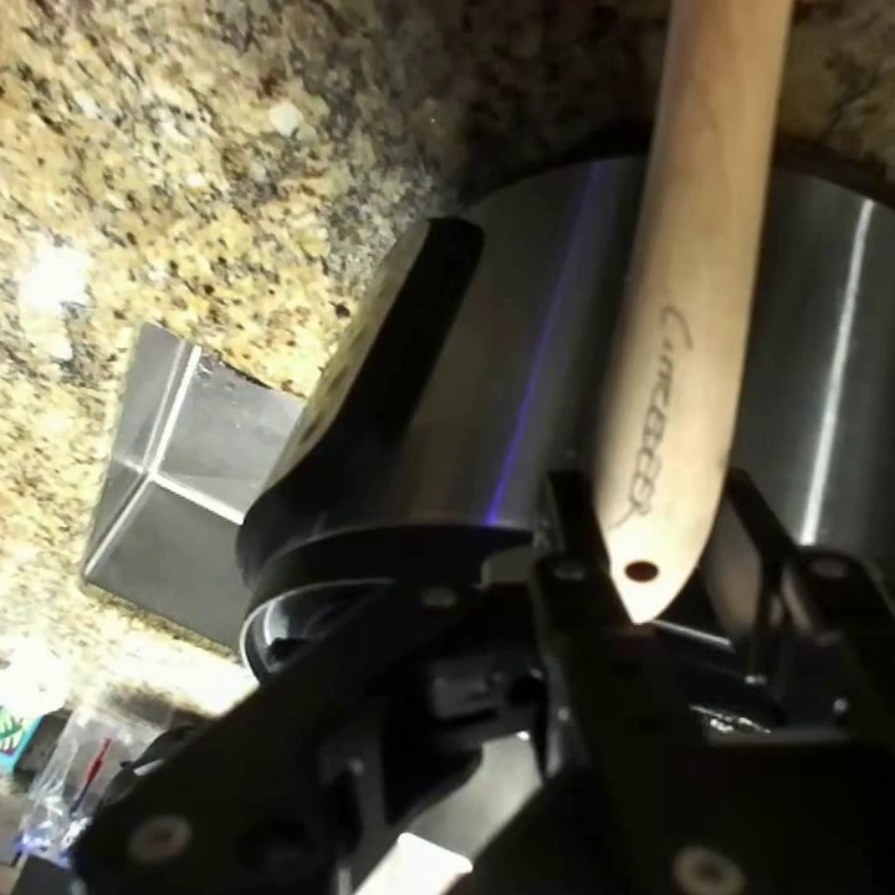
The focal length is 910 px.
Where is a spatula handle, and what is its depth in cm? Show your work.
Location: (700, 249)
Edges: (626, 296), (750, 317)
Size in pixels = √((750 − 626)² + (317 − 296)²) = 126 px
Physical size ≈ 2.1 cm
Depth = focal length × physical size / size in pixels = 910 × 2.1 / 126 = 15.2 cm
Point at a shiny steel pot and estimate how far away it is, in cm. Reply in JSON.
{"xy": [844, 361], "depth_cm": 23.5}
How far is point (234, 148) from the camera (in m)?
0.381
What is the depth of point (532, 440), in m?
0.217
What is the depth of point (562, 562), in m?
0.130
